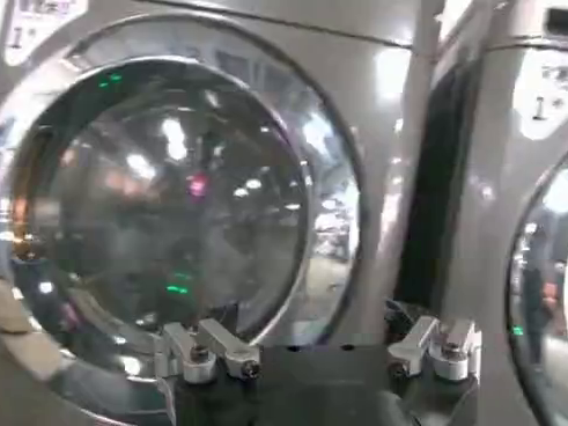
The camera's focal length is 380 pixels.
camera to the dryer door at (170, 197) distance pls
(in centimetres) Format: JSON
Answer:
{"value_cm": 57.5}
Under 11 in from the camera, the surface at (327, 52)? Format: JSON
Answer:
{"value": false}
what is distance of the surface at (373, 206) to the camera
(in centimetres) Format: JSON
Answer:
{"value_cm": 53.9}
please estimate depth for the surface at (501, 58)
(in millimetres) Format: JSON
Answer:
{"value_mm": 532}
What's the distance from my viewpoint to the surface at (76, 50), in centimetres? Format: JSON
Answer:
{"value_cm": 52.9}
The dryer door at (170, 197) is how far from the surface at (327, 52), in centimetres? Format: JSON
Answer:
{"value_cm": 31.5}
